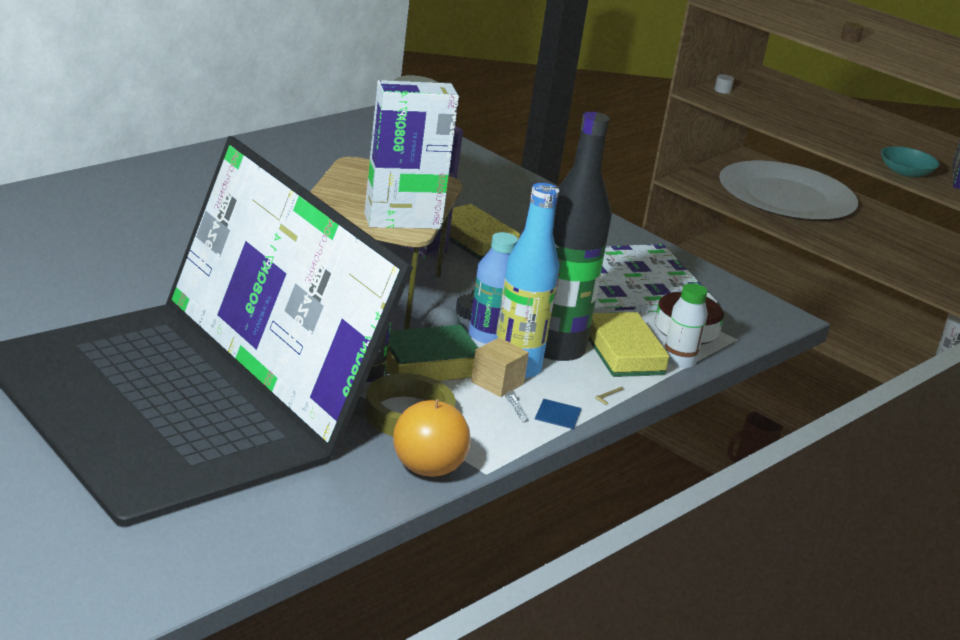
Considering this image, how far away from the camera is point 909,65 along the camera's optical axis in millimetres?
2488

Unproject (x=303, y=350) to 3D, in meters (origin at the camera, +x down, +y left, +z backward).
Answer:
(0.033, 0.188, -1.586)

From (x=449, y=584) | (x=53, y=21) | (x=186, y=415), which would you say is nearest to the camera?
(x=186, y=415)

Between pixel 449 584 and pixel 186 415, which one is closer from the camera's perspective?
pixel 186 415

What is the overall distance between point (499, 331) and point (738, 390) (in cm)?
123.6

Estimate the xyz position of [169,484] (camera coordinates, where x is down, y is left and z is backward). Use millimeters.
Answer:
(162, 305, -1460)

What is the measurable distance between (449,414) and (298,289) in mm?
223

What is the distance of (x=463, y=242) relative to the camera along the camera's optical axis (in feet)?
6.648

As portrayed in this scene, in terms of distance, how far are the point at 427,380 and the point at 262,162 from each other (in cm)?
30.7

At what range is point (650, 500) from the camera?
9.280 ft

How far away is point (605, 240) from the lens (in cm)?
174.3

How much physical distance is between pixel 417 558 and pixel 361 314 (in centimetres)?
113.6

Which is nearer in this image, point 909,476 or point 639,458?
point 909,476

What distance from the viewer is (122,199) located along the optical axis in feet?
6.667

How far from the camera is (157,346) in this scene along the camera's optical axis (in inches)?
66.23

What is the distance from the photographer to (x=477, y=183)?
2237 millimetres

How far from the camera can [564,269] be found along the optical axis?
1.739m
